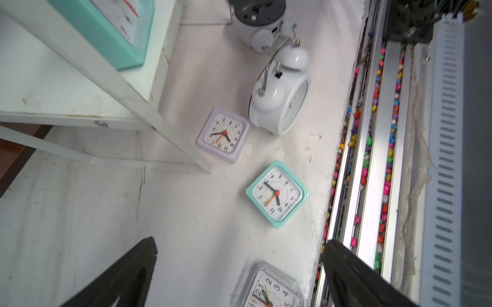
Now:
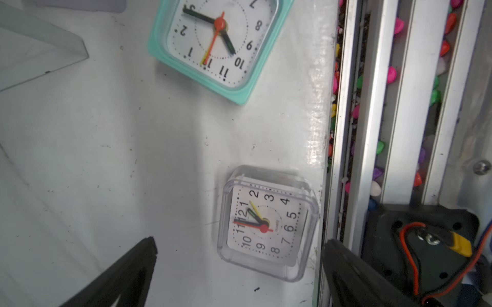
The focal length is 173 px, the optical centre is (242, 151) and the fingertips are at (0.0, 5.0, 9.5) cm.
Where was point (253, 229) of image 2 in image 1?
[262, 305]
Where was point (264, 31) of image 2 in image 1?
[294, 201]
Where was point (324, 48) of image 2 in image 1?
[319, 215]
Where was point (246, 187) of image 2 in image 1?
[266, 274]
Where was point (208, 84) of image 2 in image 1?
[264, 213]
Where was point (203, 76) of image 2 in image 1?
[262, 208]
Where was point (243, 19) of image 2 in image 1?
[286, 194]
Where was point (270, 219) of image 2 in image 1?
[274, 303]
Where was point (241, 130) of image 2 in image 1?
[269, 239]
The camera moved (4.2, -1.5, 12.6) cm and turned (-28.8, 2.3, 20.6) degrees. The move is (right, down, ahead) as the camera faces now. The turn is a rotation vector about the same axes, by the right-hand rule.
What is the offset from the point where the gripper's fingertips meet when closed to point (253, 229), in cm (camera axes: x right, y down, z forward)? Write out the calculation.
In image 1: (262, 305)
Lens distortion: small, but non-square pixels can throw off triangulation
Depth by eye: about 12.7 cm
Right of the camera: about 0.9 cm
Down from the camera: about 5.4 cm
Offset = (right, down, depth) - fingertips = (0.9, 5.4, 12.7) - (0.0, 5.0, 9.5) = (0.9, 0.4, 3.2) cm
If I closed now, would that point be between the fingertips? no
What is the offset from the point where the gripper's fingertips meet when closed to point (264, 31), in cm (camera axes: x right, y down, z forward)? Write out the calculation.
In image 1: (294, 201)
Lens distortion: small, but non-square pixels can throw off triangulation
Depth by eye: about 9.5 cm
Right of the camera: about 1.2 cm
Down from the camera: about -6.2 cm
Offset = (right, down, depth) - fingertips = (1.2, -6.2, 9.5) - (0.0, 5.0, 9.5) = (1.2, -11.2, 0.0) cm
If I closed now, would that point be between the fingertips? no
